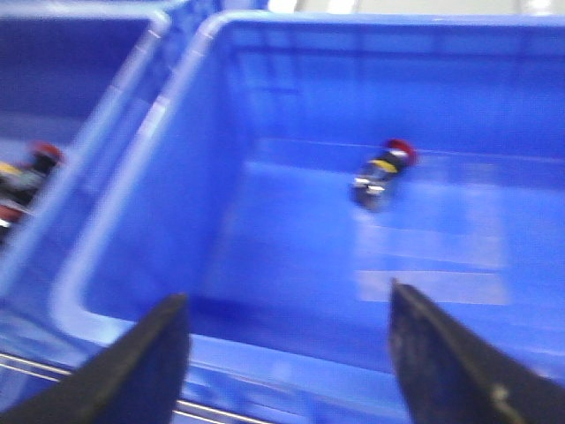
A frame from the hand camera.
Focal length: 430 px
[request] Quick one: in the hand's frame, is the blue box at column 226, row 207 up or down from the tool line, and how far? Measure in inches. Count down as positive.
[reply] 3.9
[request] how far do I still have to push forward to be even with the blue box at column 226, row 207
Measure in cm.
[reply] 34.1
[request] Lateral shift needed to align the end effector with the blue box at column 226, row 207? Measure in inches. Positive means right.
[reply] -2.5
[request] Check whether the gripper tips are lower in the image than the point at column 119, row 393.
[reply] no
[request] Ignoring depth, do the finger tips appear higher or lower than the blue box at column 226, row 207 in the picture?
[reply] lower
